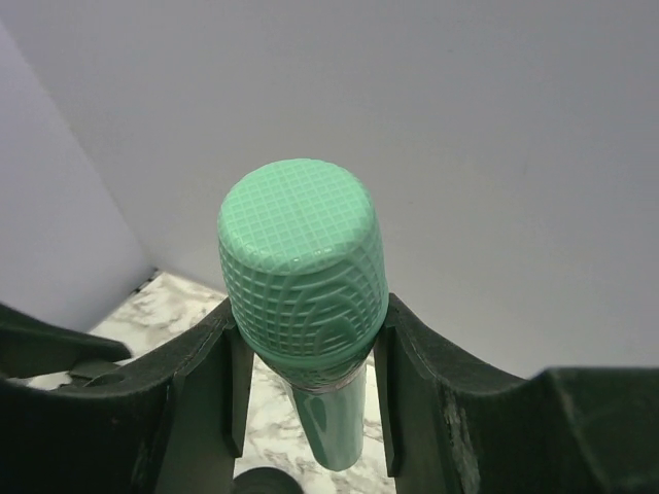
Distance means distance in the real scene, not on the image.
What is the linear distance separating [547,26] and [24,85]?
663 millimetres

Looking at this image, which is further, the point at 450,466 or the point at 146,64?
the point at 146,64

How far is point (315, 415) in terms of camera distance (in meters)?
0.157

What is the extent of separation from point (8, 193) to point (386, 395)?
68.4 cm

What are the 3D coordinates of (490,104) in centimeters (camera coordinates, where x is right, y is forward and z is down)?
(11.2, 28.3, -10.2)

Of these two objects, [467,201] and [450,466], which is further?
[467,201]

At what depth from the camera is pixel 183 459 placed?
2.90 inches

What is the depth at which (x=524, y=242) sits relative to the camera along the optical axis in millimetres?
335

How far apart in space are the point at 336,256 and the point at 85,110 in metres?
0.646

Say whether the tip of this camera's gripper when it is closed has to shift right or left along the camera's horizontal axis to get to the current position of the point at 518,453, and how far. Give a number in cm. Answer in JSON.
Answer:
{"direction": "right", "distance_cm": 2.6}

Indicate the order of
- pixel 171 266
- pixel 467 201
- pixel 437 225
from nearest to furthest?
pixel 467 201, pixel 437 225, pixel 171 266

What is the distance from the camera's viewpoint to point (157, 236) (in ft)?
2.361

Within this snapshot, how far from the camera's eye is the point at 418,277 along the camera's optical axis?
16.96 inches

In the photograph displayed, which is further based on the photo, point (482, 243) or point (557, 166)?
point (482, 243)

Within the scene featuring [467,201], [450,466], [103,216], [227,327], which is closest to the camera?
[450,466]

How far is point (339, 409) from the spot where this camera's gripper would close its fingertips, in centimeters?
4.2

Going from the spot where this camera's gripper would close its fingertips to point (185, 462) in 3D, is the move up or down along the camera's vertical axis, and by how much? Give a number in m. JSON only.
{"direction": "down", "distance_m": 0.020}

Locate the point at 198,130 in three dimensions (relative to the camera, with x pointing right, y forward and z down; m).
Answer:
(-0.158, 0.476, -0.141)

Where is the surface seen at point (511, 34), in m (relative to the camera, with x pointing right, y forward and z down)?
(0.112, 0.251, -0.135)

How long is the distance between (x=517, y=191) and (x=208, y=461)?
0.297m

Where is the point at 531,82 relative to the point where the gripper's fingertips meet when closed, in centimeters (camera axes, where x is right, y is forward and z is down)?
(13.6, 11.2, -12.8)

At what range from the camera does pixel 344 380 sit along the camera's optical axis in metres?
0.129

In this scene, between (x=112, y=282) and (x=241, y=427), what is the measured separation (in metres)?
0.746

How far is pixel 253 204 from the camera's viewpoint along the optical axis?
0.298ft

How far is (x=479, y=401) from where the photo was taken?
43 millimetres

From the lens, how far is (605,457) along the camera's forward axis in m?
0.029

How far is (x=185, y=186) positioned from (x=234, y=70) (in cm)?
22.6
